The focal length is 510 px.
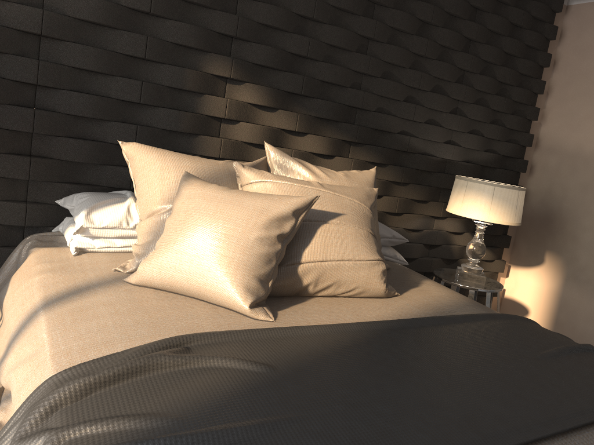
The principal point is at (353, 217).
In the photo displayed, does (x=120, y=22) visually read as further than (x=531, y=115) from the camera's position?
No

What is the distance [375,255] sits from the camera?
1909mm

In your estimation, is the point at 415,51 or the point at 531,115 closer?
the point at 415,51

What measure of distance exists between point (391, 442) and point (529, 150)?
11.2 feet

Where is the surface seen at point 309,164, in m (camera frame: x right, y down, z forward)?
(-0.20, -0.24, 2.29)

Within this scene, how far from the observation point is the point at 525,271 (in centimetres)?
405

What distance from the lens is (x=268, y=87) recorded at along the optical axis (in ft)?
8.63

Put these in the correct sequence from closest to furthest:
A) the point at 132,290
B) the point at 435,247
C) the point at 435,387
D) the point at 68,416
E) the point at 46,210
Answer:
1. the point at 68,416
2. the point at 435,387
3. the point at 132,290
4. the point at 46,210
5. the point at 435,247

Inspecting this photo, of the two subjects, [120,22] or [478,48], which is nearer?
[120,22]

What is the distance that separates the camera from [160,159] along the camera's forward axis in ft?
6.33

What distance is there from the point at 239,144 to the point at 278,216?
1112 mm

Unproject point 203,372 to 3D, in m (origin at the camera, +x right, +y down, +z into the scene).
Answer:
(-0.33, 0.35, 1.14)

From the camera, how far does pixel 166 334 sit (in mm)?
1343

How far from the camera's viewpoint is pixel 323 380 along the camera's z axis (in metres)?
1.19

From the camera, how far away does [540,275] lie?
3.93m

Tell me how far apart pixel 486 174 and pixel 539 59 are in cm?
93

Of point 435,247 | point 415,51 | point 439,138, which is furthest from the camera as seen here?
point 435,247

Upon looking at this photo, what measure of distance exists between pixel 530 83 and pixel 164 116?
8.66 feet

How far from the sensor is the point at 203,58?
8.05 feet

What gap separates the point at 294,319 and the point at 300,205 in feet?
1.23

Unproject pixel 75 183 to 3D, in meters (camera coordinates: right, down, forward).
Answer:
(-1.24, -0.15, 2.28)

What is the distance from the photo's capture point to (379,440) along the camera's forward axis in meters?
1.01

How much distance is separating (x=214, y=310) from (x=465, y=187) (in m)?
1.90
